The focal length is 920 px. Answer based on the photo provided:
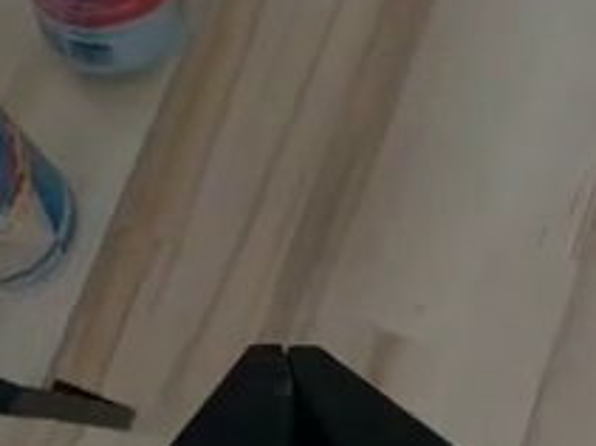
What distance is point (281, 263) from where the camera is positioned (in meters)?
0.479

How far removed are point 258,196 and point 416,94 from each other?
101mm

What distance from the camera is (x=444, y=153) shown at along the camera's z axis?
0.490 metres

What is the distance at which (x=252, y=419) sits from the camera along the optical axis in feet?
0.270

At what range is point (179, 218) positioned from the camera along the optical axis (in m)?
0.489

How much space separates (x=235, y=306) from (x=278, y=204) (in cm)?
5.9

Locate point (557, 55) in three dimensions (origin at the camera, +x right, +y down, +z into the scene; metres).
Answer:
(0.136, -0.089, 0.501)

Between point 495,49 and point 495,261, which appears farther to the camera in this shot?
point 495,49

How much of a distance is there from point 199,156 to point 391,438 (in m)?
0.426

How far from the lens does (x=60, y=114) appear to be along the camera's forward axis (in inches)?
13.75

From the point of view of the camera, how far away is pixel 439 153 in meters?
0.490

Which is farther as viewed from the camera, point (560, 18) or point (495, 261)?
point (560, 18)

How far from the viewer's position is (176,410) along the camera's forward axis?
462 mm

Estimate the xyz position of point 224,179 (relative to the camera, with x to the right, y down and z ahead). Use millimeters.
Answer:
(-41, -23, 493)

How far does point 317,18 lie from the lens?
0.515 meters

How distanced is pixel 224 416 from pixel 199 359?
0.391 meters

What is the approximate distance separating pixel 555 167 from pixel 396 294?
0.345ft

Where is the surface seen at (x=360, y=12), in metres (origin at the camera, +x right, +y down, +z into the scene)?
(0.033, -0.117, 0.514)

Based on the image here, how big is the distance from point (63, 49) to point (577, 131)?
282 millimetres

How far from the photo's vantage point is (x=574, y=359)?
459mm
